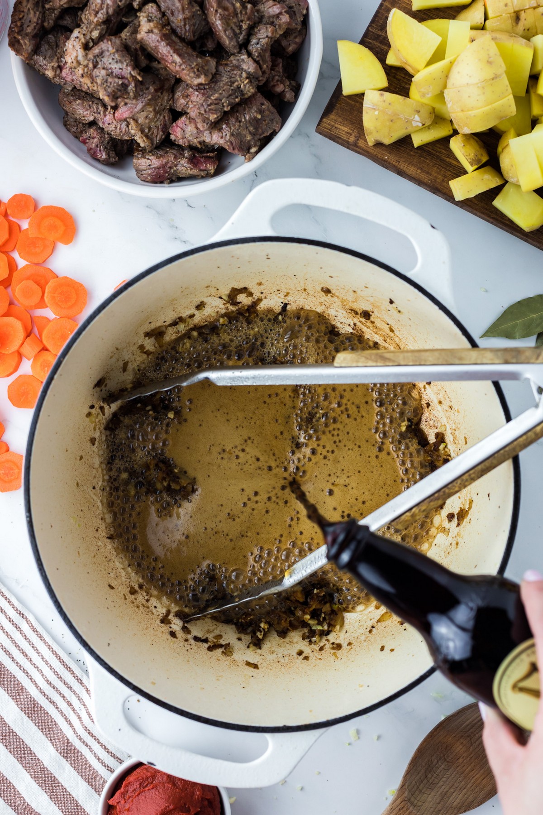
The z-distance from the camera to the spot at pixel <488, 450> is 41cm.
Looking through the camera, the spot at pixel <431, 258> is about 46cm away.
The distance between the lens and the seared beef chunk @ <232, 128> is 49cm.
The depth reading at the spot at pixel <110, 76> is 48cm.
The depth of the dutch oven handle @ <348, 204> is 45cm.
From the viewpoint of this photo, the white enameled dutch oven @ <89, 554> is 51cm away.
